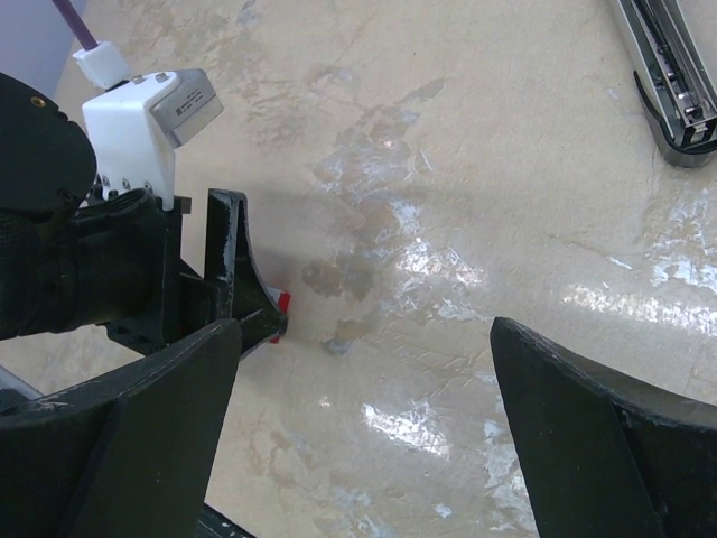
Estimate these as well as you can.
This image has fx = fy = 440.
How far is point (322, 73) from me, looking through this camera? 36.1 centimeters.
Camera-to-point (496, 448) range? 23.9 centimeters.
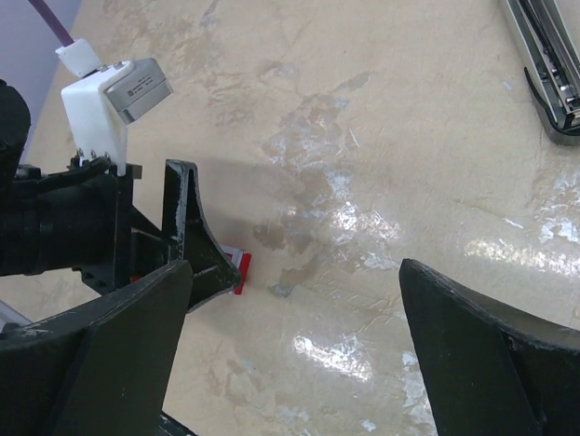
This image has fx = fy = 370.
How far is point (264, 143) from me, looking through this camera? 35.2 centimeters.
Camera-to-point (68, 63) range? 23.2 centimeters.
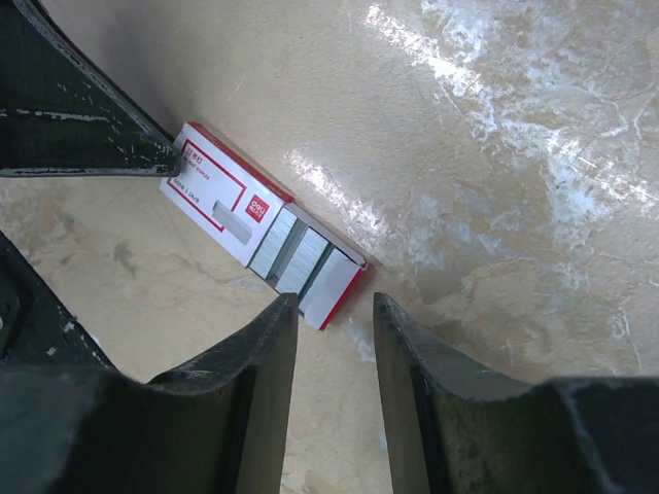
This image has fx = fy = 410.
How far is point (45, 258) from me, looking through this camera? 28.3 centimeters.
Camera-to-point (411, 25) range? 15.9 centimeters.
